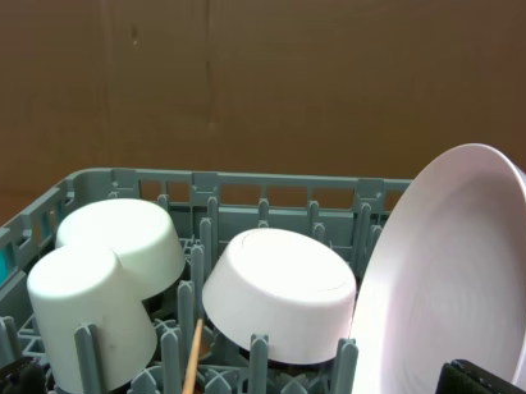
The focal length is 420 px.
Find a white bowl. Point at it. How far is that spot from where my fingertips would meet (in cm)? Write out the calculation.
Where the fingertips would meet: pixel (241, 381), depth: about 9.5 cm
White bowl: pixel (280, 283), depth: about 27.7 cm
Ahead = object depth - fingertip depth = 27.7 - 9.5 = 18.2 cm
Right of the fingertips: about 2.6 cm
Down from the fingertips: about 0.2 cm
Distance = sqrt(ahead^2 + right^2 + down^2) = sqrt(18.2^2 + 2.6^2 + 0.2^2) = 18.4 cm
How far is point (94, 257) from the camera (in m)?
0.276
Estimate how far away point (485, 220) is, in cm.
22.4
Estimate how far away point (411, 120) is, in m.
0.559
